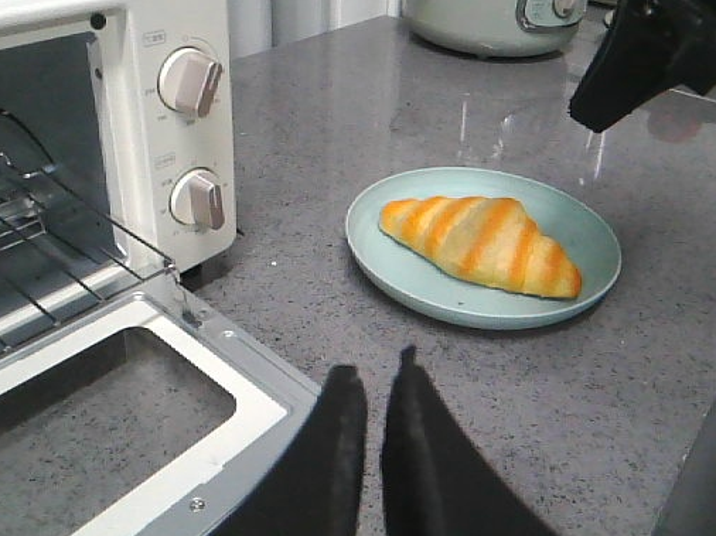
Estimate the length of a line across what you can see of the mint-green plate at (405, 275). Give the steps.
True size ≈ 19.3 cm
Edge pixels: (346, 226), (618, 271)
Apparent size = √((618 − 346)² + (271 − 226)²) = 276 px
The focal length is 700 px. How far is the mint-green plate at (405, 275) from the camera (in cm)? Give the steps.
Distance = focal length × true size / apparent size = 700 × 19.3 / 276 = 48.9 cm
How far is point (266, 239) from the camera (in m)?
0.53
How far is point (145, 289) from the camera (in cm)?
39.6
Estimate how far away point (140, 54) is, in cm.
34.8
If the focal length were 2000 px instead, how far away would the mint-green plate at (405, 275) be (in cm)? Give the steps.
Distance = focal length × true size / apparent size = 2000 × 19.3 / 276 = 139.9 cm
